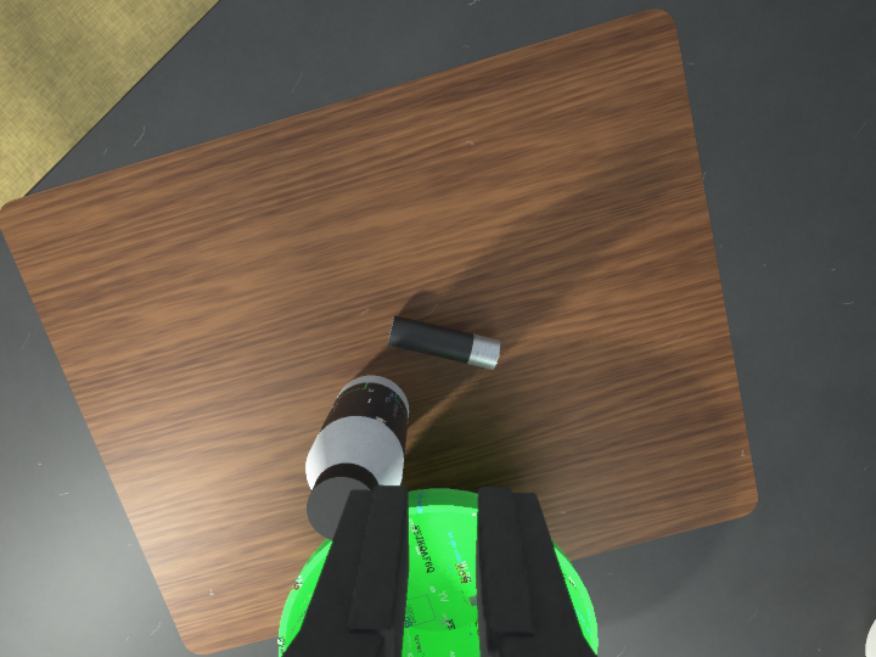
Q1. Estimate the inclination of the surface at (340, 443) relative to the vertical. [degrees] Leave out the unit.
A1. 24

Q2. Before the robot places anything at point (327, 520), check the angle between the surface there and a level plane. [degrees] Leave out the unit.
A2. 0

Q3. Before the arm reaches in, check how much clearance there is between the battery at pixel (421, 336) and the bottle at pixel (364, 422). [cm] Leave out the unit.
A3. 2

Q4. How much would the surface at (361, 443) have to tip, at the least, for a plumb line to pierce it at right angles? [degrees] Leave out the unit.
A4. 66

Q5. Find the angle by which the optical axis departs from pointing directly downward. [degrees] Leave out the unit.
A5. 12

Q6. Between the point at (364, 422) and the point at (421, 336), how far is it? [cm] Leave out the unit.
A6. 7

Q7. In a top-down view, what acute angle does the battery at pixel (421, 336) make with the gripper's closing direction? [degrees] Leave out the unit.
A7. 13

